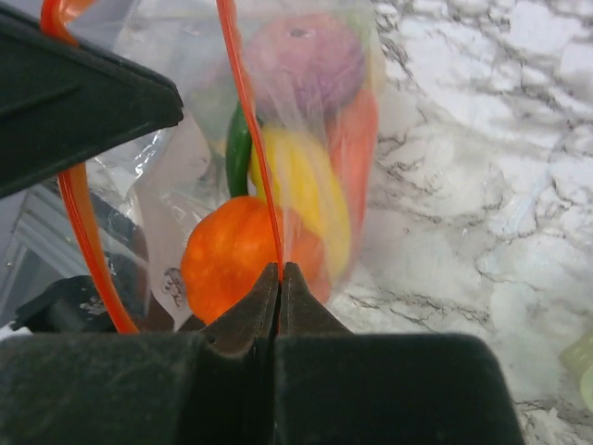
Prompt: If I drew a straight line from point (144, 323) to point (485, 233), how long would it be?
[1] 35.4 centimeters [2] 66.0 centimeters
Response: 1

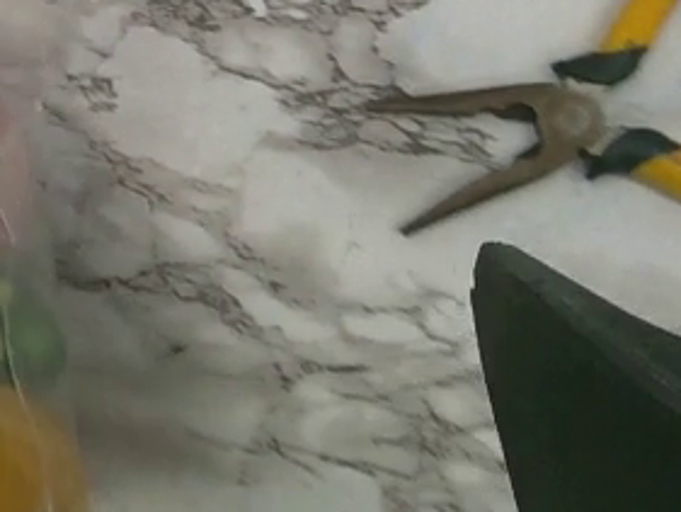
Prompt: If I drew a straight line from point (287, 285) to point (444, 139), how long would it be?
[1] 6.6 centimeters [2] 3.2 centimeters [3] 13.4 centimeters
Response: 1

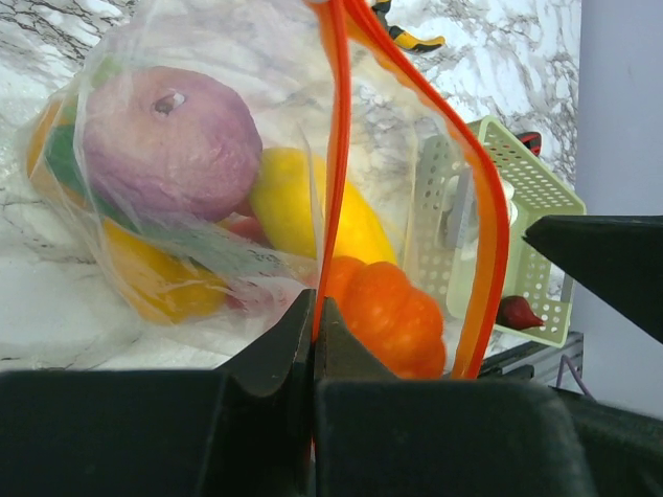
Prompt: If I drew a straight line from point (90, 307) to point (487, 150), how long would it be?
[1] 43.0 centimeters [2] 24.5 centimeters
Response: 1

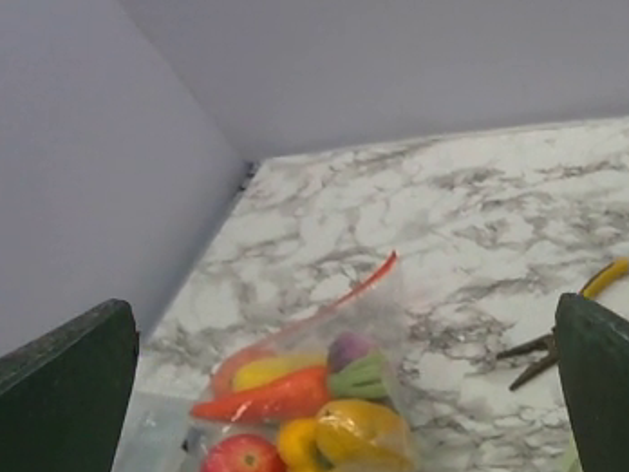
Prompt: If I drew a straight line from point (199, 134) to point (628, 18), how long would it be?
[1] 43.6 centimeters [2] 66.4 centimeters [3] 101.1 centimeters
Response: 2

